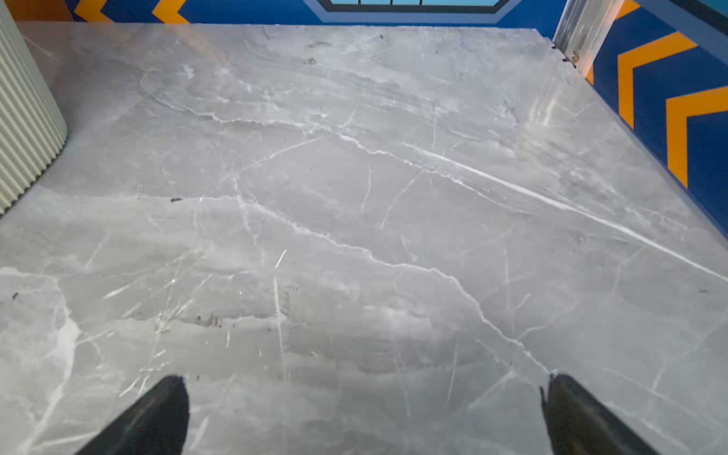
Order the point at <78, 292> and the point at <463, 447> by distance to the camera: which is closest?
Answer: The point at <463, 447>
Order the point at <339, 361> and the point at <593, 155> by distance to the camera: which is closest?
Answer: The point at <339, 361>
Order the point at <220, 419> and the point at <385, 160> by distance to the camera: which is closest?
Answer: The point at <220, 419>
